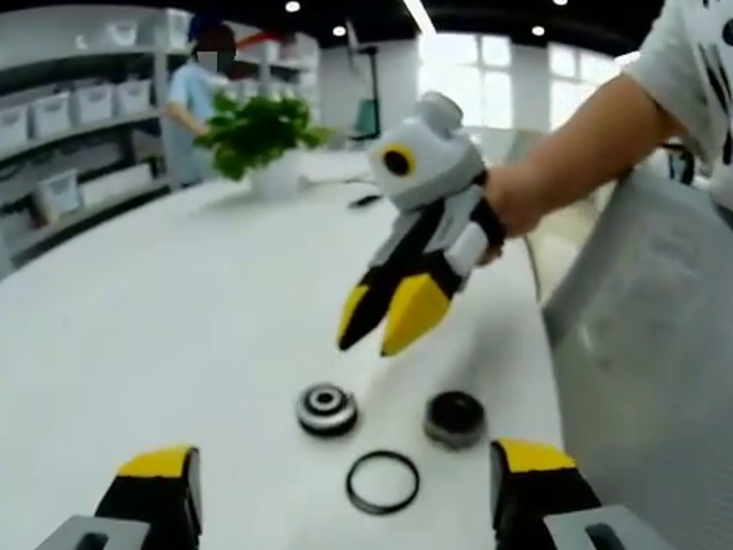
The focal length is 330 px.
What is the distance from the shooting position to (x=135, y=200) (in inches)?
91.54

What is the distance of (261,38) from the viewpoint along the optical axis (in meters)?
2.98

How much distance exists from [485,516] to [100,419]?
0.987 ft

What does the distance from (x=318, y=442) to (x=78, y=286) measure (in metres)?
0.55

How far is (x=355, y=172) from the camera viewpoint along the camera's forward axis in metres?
1.16

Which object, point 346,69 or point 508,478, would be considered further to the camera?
point 346,69

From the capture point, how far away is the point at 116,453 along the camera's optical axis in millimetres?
169

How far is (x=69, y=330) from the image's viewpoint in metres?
0.31

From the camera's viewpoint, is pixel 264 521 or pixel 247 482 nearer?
pixel 264 521

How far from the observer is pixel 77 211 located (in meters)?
1.54

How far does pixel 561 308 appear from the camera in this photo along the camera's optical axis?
322 mm

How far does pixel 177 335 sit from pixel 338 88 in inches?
211.44

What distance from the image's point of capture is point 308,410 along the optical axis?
205 millimetres

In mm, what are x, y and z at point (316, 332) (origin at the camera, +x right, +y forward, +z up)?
(-48, 316, -55)

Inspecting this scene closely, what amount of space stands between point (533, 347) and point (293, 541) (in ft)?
0.85

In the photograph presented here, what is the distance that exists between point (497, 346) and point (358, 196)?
0.62 meters

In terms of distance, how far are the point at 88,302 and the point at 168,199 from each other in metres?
0.84

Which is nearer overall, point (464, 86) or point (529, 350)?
point (529, 350)

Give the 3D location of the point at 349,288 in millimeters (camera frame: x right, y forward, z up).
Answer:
(-20, 394, -16)

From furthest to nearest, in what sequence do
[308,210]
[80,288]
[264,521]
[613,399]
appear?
[308,210], [80,288], [613,399], [264,521]

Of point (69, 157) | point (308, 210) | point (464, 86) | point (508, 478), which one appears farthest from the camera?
point (464, 86)

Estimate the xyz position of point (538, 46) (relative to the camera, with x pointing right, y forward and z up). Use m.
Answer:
(2.725, 3.728, 3.560)

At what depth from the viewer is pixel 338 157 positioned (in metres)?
1.65
